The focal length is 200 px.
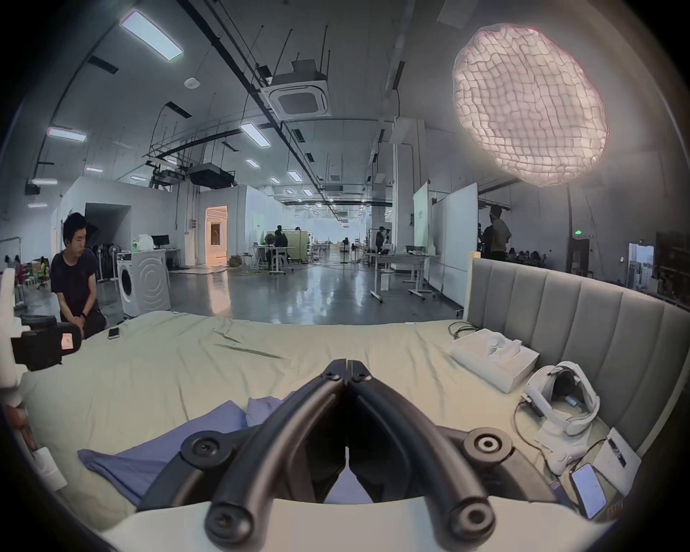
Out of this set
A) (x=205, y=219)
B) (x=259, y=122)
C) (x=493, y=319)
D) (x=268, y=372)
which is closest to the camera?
(x=268, y=372)

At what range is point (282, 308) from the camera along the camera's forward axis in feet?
9.348

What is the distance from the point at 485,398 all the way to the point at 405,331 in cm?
53.3

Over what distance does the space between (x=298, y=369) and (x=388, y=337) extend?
0.434 meters

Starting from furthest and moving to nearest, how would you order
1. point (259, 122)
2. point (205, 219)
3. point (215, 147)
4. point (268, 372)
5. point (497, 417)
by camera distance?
1. point (205, 219)
2. point (215, 147)
3. point (259, 122)
4. point (268, 372)
5. point (497, 417)

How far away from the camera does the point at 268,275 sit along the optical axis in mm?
5224

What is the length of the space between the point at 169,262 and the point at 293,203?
17.069 ft

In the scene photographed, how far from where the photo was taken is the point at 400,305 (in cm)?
300.5

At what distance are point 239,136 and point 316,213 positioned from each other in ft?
13.158

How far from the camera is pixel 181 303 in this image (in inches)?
102.35

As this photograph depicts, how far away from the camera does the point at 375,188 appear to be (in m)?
7.233

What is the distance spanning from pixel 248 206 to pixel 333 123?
4126 mm

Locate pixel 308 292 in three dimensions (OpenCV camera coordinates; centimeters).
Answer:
(-67.3, 29.8, 375.4)

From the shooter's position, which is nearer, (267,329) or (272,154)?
(267,329)

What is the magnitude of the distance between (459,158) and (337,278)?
238.65 inches

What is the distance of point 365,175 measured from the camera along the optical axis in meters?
7.485

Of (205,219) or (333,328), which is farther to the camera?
(205,219)

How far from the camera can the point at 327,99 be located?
8.204ft

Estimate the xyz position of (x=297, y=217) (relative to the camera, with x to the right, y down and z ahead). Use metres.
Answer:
(-1.771, -2.222, 7.379)

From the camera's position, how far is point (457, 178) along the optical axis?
5989mm

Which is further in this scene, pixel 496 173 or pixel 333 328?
pixel 496 173

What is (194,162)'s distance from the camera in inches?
208.34

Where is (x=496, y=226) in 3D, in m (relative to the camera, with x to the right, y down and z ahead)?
(2.619, -0.863, 2.834)
